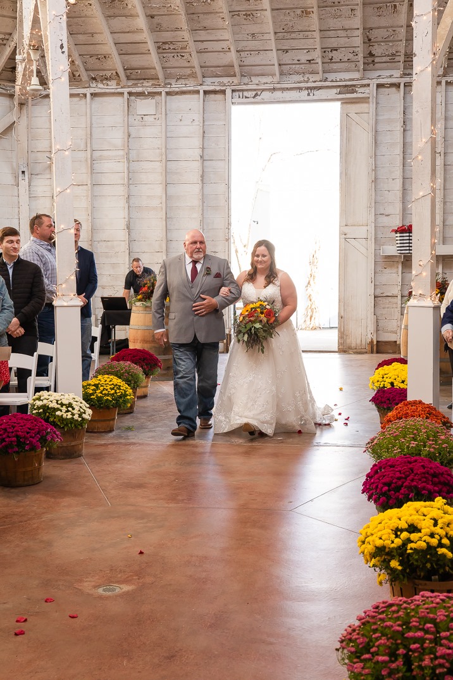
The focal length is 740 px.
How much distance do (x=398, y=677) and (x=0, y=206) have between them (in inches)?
503

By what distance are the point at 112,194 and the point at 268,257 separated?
741 cm

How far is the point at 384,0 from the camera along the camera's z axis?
1157cm

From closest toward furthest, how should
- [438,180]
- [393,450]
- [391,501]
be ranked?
[391,501] < [393,450] < [438,180]

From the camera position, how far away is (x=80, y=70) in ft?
42.7

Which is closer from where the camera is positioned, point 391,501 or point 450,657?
point 450,657

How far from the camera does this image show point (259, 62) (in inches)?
506

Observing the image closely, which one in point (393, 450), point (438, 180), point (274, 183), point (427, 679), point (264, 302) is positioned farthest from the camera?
point (274, 183)

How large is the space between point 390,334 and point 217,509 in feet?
30.0

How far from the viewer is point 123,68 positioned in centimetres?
1305

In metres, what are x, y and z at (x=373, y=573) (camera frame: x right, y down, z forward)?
(0.69, 1.09, 3.46)

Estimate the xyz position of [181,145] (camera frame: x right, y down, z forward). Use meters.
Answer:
(-0.79, -3.45, 13.22)

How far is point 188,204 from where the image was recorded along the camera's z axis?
13.3m

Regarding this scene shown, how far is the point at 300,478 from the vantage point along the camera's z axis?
16.7 feet

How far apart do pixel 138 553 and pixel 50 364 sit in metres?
2.94

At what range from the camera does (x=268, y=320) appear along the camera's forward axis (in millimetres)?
6402

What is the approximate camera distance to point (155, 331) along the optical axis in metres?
6.58

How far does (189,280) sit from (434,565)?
4.37 metres

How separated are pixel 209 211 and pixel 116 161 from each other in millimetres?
1894

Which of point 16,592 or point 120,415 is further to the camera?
point 120,415

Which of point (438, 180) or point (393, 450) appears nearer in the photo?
point (393, 450)

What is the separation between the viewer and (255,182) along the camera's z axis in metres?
18.2

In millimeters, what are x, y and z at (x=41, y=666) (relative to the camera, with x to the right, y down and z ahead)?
(-656, 1156, 2629)
